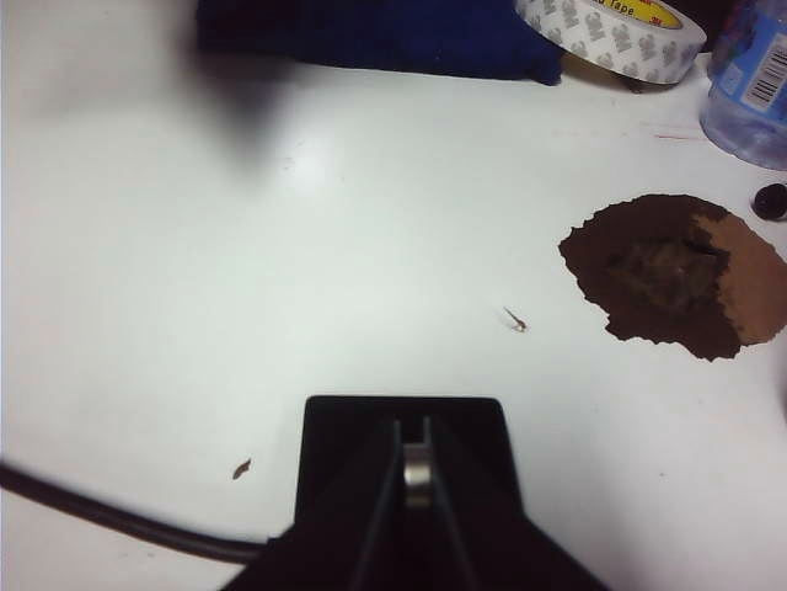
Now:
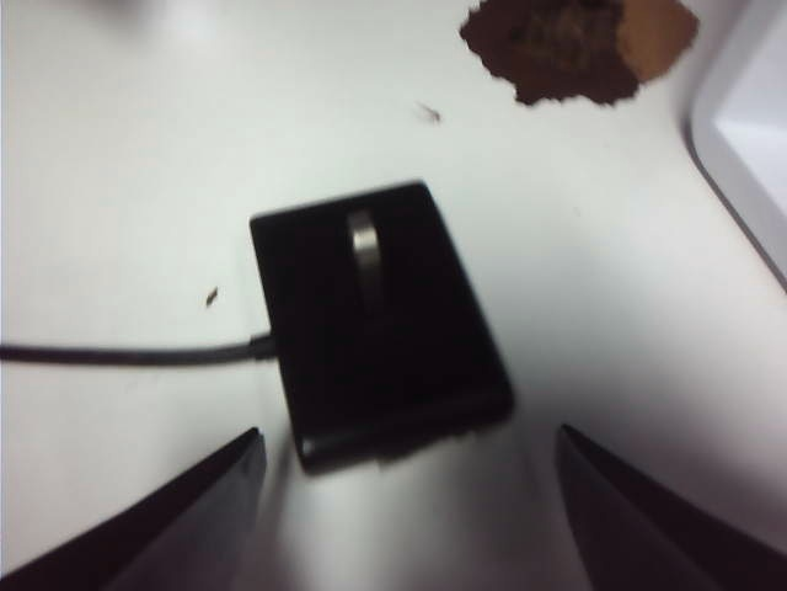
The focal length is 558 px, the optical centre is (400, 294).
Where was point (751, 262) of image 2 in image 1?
out of view
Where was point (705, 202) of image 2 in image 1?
out of view
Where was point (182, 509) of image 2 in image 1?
on the gripper
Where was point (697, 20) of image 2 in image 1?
out of view
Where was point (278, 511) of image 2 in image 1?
out of view
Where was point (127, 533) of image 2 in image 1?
on the gripper
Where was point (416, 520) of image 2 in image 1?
out of view
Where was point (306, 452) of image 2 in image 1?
out of view
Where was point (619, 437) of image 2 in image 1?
out of view
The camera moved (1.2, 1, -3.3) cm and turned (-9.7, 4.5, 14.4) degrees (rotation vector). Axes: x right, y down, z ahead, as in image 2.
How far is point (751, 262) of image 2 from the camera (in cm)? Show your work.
Match in image 1: out of view, so can't triangulate
Depth ~ 16.9 cm
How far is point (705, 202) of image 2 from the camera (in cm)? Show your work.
Match in image 1: out of view, so can't triangulate
Depth ~ 17.9 cm
